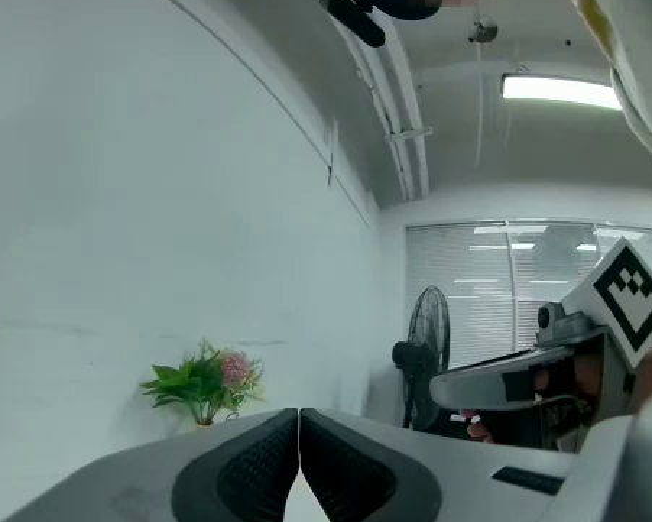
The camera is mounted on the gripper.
- the surface at (x=179, y=388) distance from viewpoint: 31.1cm
- the surface at (x=286, y=356) distance to camera: 82.0cm
- the surface at (x=486, y=211) / the surface at (x=286, y=356) distance: 247.7cm
- the surface at (x=198, y=466) depth estimate: 4.0cm
- the surface at (x=486, y=211) depth: 214.5cm
- real distance the surface at (x=136, y=313) to the surface at (x=119, y=174): 31.5cm
- Distance (the surface at (x=402, y=146), the surface at (x=179, y=388)): 220.0cm
